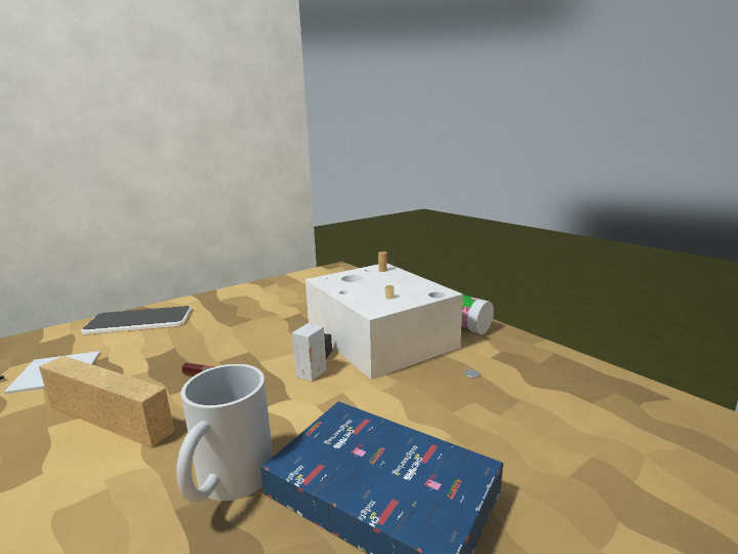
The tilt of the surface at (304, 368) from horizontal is 90 deg.
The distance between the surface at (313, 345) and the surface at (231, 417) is 189 mm.
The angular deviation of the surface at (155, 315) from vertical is 90 deg.
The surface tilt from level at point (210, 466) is 90 deg.
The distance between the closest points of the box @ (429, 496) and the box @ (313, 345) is 93 mm.
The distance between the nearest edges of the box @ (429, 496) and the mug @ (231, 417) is 8 mm.
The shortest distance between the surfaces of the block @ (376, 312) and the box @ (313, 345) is 36 mm.
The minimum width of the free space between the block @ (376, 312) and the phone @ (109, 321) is 206 mm.
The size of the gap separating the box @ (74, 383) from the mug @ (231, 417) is 64 mm.
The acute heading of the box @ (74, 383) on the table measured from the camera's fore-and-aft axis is 64 deg.
